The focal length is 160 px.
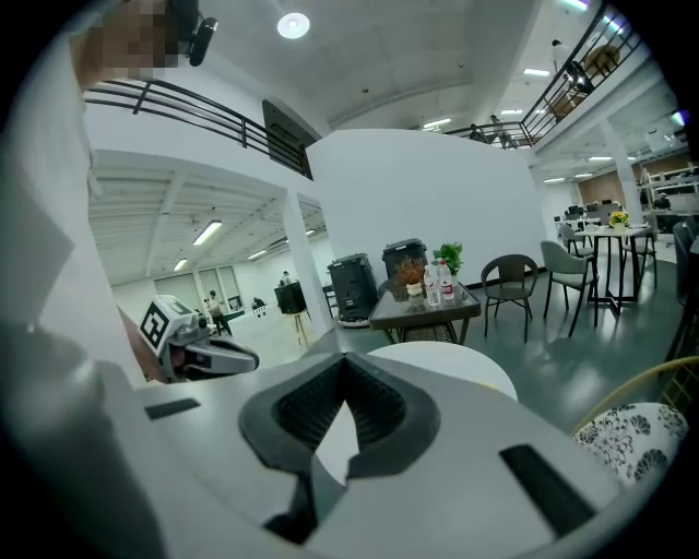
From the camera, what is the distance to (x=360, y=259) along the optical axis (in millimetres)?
2360

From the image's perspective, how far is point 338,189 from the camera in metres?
2.958

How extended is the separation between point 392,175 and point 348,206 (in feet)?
3.129

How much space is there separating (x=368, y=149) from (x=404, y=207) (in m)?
1.328

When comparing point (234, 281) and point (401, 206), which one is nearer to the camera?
point (401, 206)

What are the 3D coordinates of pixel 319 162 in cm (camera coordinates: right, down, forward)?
(-57.6, -227.3, 303.9)

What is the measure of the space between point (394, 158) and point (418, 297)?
256.1 cm

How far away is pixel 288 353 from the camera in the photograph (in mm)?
2671

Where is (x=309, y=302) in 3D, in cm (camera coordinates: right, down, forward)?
(-59.2, 49.6, 253.1)

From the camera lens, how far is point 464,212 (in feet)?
7.137

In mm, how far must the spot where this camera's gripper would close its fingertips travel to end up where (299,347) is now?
3132

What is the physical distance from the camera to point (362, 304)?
2341 mm

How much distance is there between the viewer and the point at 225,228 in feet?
10.448

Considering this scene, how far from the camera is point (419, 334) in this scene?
118.7 centimetres

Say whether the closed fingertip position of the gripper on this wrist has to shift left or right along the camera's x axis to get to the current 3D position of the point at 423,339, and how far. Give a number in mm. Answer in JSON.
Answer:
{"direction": "right", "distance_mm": 571}

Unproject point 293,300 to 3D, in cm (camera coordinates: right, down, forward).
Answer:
(-86.1, 46.8, 253.6)

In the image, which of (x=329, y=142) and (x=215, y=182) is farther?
(x=329, y=142)

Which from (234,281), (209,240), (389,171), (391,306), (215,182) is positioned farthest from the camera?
(234,281)

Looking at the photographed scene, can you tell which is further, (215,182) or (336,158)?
(336,158)

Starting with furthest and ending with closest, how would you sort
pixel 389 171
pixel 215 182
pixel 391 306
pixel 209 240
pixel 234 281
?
pixel 234 281 → pixel 209 240 → pixel 389 171 → pixel 215 182 → pixel 391 306

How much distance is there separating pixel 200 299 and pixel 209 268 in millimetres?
1123

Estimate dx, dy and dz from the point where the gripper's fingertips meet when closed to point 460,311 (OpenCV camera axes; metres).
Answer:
(0.588, 0.154, 0.632)

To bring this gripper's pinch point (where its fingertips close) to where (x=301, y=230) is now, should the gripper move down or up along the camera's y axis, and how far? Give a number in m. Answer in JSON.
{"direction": "up", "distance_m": 0.696}

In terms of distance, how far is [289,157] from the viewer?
9.528 feet

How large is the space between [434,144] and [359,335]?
3262mm

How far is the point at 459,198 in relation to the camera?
2175mm

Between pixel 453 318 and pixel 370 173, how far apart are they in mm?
2776
